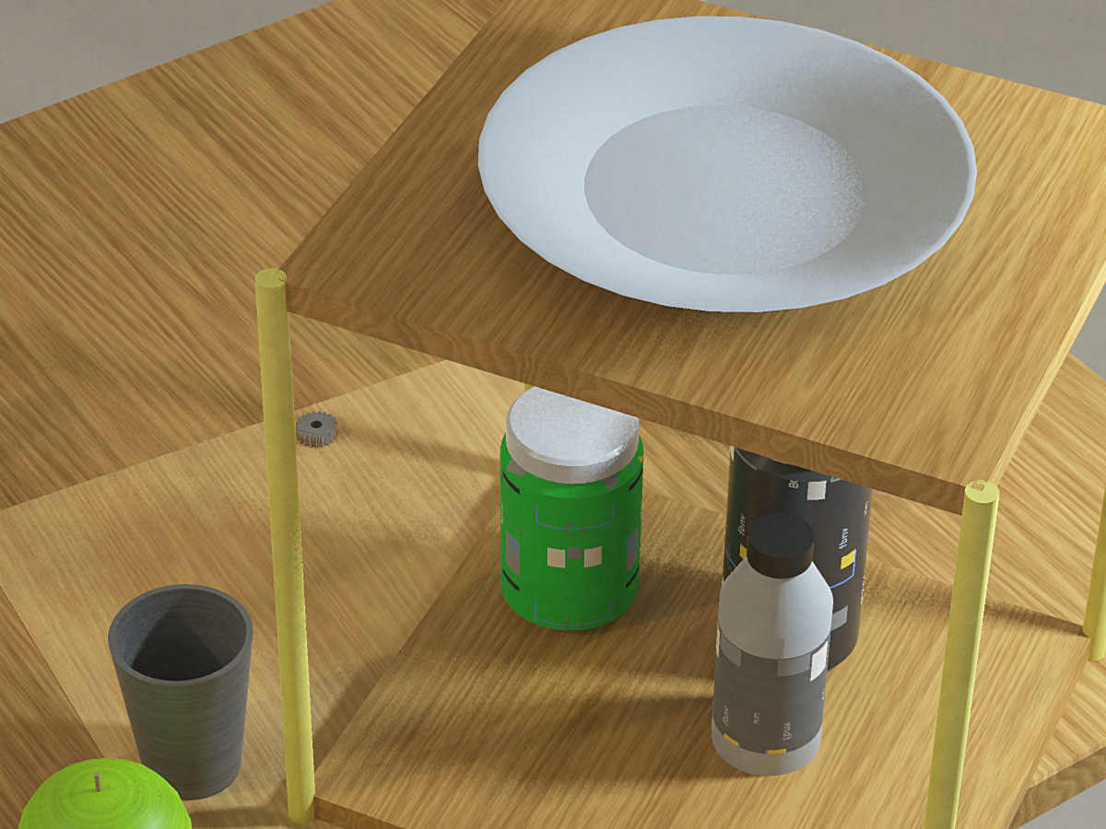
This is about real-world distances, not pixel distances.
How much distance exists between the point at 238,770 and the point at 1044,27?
232.2cm

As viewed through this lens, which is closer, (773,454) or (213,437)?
(773,454)

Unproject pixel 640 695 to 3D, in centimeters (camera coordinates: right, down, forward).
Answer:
(4.2, 13.6, 159.1)

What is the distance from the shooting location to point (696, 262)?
4.410ft

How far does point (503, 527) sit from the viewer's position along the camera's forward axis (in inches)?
63.10

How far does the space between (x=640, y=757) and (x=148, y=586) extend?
27.9 centimetres

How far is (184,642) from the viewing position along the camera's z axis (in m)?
1.558

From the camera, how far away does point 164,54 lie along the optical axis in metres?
3.638

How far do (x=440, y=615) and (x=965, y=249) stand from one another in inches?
15.43

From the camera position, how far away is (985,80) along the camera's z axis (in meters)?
1.451

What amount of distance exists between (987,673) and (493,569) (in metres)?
0.252

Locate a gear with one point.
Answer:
(316, 429)

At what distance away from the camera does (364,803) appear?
1536 mm

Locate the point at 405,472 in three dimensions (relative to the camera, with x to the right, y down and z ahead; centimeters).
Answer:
(-7.8, 3.1, 173.4)

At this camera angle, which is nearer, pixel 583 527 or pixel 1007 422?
pixel 1007 422

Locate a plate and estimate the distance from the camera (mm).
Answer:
(727, 164), 1396 mm

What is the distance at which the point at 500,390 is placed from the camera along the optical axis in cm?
178.6

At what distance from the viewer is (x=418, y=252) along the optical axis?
1354 mm

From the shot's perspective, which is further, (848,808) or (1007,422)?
(848,808)
